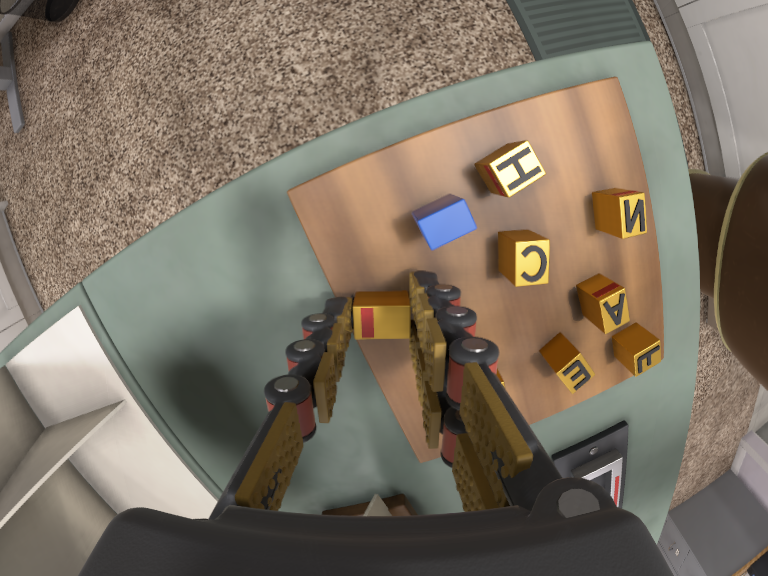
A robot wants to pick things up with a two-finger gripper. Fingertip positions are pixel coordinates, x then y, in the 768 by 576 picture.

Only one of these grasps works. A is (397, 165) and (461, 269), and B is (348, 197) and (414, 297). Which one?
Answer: A

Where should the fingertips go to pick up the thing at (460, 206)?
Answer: [[421, 181], [453, 248]]

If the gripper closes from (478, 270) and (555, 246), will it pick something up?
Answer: Yes

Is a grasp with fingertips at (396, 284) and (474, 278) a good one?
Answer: No

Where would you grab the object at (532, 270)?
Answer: [[479, 256], [551, 248]]

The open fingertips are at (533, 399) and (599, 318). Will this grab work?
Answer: No

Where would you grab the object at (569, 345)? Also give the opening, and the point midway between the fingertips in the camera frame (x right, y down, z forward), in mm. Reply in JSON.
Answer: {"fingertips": [[535, 377], [586, 334]], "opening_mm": 41, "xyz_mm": [108, 41, 199]}

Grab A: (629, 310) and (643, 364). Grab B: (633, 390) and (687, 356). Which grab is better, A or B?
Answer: A

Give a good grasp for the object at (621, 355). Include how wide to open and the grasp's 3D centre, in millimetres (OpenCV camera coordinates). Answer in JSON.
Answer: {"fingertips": [[601, 389], [657, 294]], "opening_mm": 74, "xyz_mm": [162, 36, 197]}

